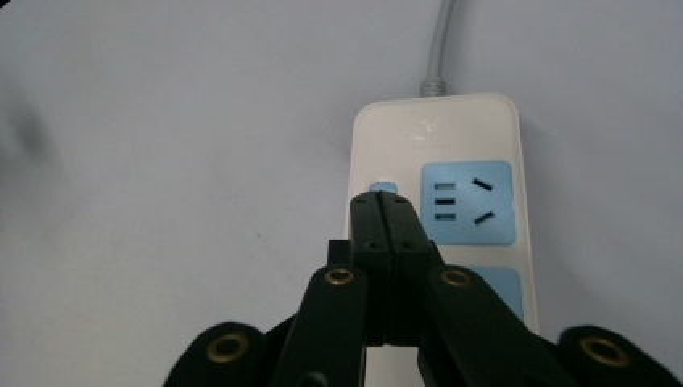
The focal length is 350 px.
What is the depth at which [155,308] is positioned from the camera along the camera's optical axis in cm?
19.1

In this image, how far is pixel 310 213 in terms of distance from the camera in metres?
0.184

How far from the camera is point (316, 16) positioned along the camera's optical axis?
0.233 meters

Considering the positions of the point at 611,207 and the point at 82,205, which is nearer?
the point at 611,207

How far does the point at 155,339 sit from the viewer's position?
0.184m

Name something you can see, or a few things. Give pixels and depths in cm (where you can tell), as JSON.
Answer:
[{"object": "white plastic power strip", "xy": [451, 145], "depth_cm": 14.5}, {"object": "small blue switch", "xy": [387, 189]}]

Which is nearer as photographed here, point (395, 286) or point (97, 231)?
point (395, 286)

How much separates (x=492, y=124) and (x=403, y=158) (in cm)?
3.8

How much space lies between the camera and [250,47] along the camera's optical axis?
0.242 metres

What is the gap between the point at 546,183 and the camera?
0.156m

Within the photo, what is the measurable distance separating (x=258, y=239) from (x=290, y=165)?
0.146ft

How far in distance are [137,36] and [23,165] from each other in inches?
5.30

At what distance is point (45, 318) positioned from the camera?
0.211 m

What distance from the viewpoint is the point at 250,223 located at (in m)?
0.192

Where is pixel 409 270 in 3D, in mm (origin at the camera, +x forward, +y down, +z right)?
(74, 16, 14)

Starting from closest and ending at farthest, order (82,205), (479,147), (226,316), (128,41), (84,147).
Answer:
1. (479,147)
2. (226,316)
3. (82,205)
4. (84,147)
5. (128,41)

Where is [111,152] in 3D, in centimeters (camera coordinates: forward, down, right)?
(24.5, -2.9, -16.1)

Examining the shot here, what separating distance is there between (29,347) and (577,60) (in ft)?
1.121
